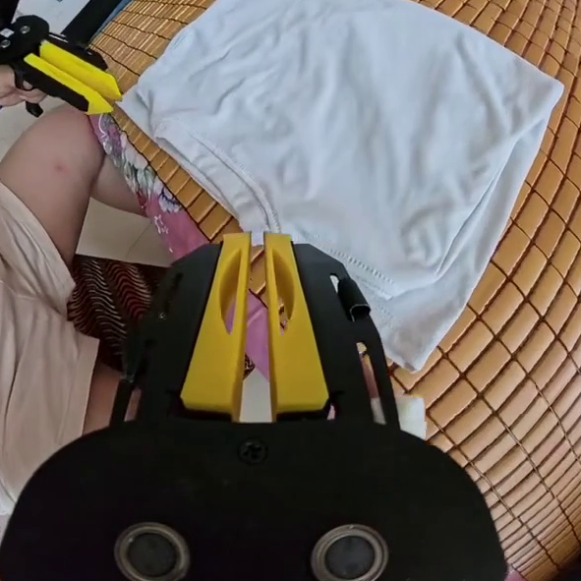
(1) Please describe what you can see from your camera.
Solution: A folded white cloth lies on a brown mat made of small shiny tiles, with my yellow and black gripper just in front of it. At the left, a person's bare leg is visible, along with a hand holding a second yellow and black gripper.
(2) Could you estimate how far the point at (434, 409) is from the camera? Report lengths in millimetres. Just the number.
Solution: 202
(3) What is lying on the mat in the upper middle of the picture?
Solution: It is a piece of white fabric, folded over on itself.
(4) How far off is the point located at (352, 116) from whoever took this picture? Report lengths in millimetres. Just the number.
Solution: 215
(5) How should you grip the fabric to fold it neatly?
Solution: Pinch an edge or corner gently.
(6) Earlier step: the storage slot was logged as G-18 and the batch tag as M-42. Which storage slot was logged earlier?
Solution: G-18
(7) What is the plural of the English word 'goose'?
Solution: Geese
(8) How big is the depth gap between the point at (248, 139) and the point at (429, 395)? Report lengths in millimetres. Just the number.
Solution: 36
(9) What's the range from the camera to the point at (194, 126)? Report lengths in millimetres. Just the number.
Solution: 256
